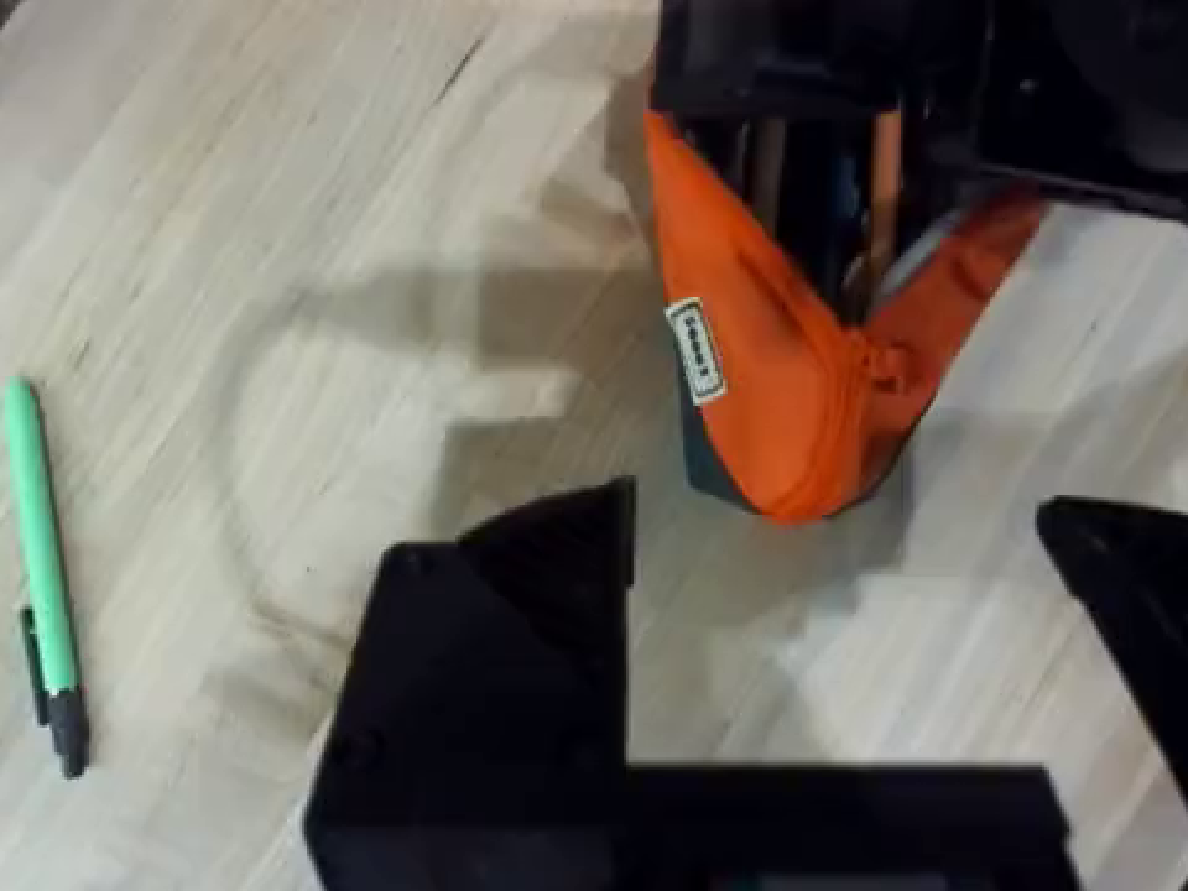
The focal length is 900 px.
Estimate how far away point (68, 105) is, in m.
0.327
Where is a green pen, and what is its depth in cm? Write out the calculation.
Pixel: (40, 568)
Edge pixels: (10, 380), (71, 779)
Apparent size = sqrt((71 - 10)^2 + (779 - 380)^2) = 404 px
Physical size ≈ 14.6 cm
Depth = focal length * physical size / apparent size = 900 * 14.6 / 404 = 32.5 cm
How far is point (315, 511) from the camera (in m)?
0.344
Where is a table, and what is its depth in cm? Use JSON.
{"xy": [298, 223], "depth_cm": 33.9}
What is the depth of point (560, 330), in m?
0.354
